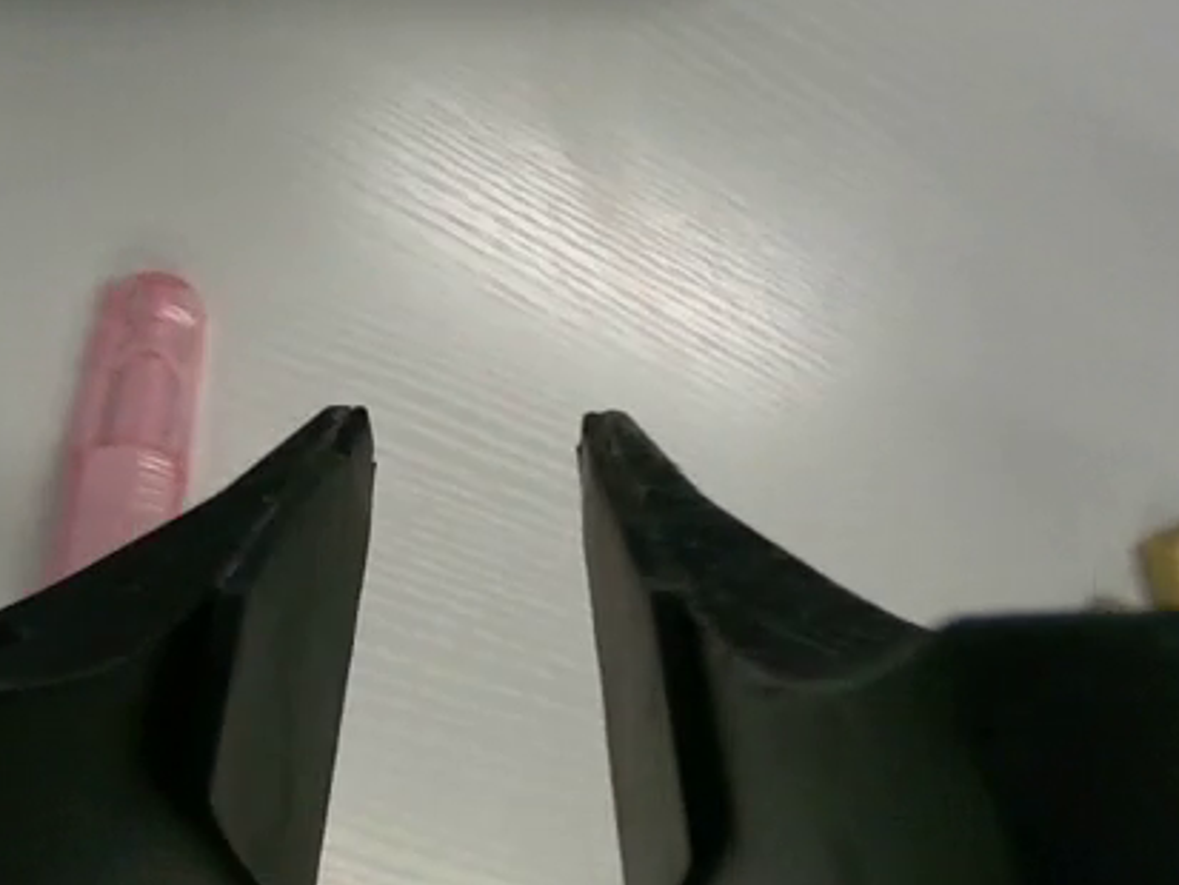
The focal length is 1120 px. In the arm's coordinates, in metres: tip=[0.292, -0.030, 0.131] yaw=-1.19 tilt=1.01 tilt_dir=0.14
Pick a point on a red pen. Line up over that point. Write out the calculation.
Red pen: at (144, 361)
Spot straight below the gripper: (304, 413)
Gap right in the image ≈ -0.036 m
Gap up in the image ≈ 0.011 m
Image right, in the arm's axes = (cos(yaw), sin(yaw)) = (cos(-1.19), sin(-1.19)) = (0.372, -0.928)
Image up, in the arm's axes = (-sin(yaw), cos(yaw)) = (0.928, 0.372)
Move = gap right × image right + gap up × image up = -0.036 × (0.372, -0.928) + 0.011 × (0.928, 0.372) = (-0.003, 0.037) m
Goal = tip + move = (0.292, -0.030) + (-0.003, 0.037) = (0.289, 0.007) m
Length of the move = √((-0.003)² + 0.037²) = 0.037 m
Lined up before the move (within 0.02 m)? 0.037 ≥ 0.02, so no
